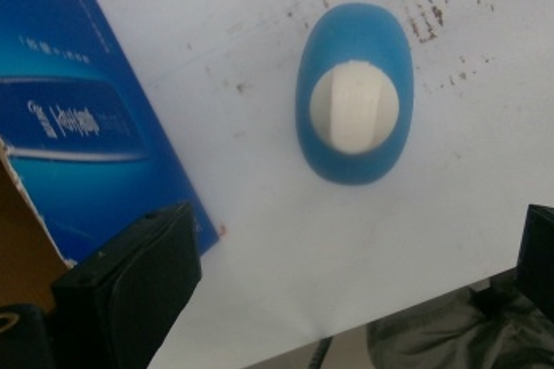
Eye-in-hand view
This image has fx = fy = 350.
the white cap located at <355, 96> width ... 3.2 cm
